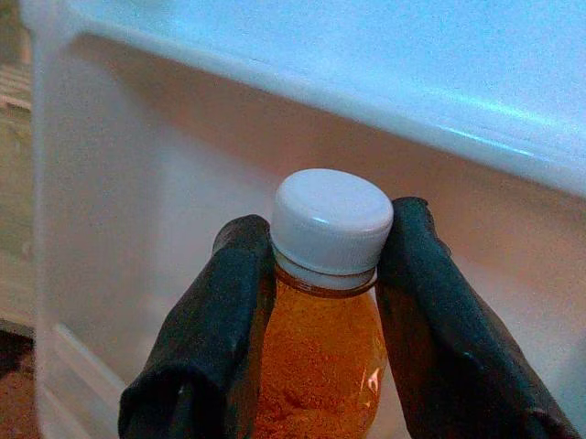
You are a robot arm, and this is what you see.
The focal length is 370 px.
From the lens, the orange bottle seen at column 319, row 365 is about 9.8 cm away.
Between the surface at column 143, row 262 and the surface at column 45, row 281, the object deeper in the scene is the surface at column 143, row 262.
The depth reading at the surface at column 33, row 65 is 18.5 cm.
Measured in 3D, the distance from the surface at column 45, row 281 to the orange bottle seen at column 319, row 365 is 22.7 cm.
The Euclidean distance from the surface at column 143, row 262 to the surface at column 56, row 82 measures 13.8 cm.
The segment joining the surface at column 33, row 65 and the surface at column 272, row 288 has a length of 18.7 cm.
